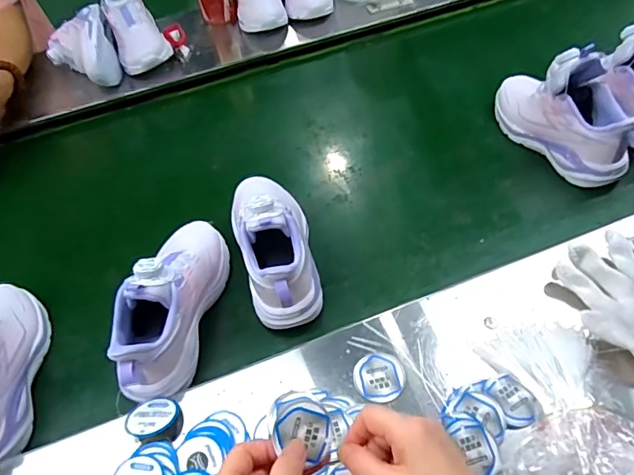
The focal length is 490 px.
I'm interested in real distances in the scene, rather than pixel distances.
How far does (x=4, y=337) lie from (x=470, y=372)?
1.541 ft

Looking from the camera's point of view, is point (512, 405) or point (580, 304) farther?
point (580, 304)

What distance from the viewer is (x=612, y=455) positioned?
38.3 cm

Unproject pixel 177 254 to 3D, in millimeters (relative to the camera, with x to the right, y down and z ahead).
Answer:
(-153, 19, 537)

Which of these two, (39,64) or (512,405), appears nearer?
(512,405)

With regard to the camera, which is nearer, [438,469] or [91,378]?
[438,469]

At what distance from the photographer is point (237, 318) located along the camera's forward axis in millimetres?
573

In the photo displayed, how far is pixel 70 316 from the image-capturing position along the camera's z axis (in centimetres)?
57.8

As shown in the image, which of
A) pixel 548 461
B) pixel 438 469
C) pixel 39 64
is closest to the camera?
pixel 438 469

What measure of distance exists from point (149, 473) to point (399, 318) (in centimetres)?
27.3

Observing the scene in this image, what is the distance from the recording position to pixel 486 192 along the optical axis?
648 mm

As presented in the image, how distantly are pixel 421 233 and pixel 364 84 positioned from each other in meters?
0.327

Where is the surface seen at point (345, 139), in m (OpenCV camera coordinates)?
(0.043, -0.148, 0.746)

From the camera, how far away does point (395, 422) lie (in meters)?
0.341

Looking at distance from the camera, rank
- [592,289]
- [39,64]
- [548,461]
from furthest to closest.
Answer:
[39,64] → [592,289] → [548,461]

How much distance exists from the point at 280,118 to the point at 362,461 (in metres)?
0.581

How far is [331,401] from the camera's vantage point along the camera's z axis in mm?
457

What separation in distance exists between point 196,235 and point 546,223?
16.80 inches

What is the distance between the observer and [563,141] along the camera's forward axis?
0.633 metres

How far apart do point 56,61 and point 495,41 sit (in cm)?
75.8

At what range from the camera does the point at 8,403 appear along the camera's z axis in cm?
47.5

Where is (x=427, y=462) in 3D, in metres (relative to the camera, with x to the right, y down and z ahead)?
(0.071, 0.145, 0.317)

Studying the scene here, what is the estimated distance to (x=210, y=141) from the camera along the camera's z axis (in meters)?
0.769
